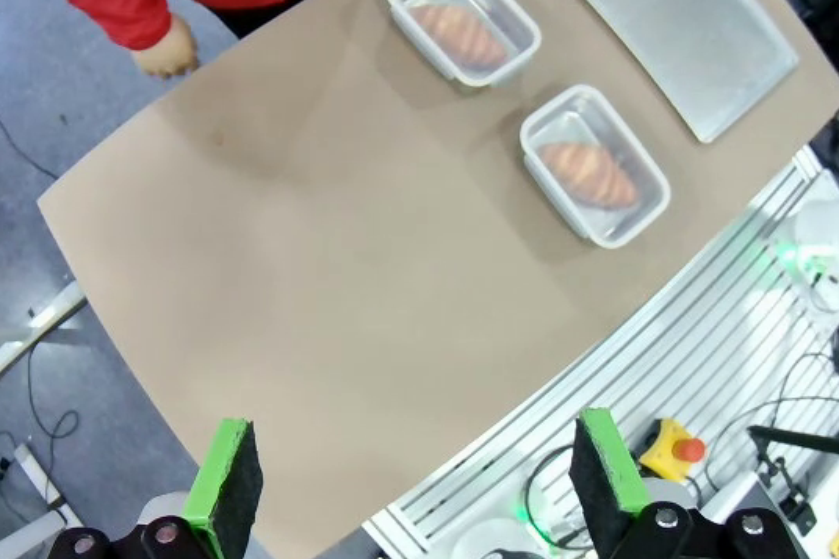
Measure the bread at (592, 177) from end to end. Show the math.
Real span ≈ 11.1 cm
Endpoints: (564, 142), (618, 209)
Span in pixels = √((618 - 564)² + (209 - 142)²) = 86 px
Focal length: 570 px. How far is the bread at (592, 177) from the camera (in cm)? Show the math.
Distance = focal length · real span / span in pixels = 570 · 11.1 / 86 = 73.6 cm
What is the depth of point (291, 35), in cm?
70.2
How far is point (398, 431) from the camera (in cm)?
66.8
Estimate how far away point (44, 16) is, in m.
1.555
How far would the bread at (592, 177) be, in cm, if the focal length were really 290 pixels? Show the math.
Distance = focal length · real span / span in pixels = 290 · 11.1 / 86 = 37.4 cm
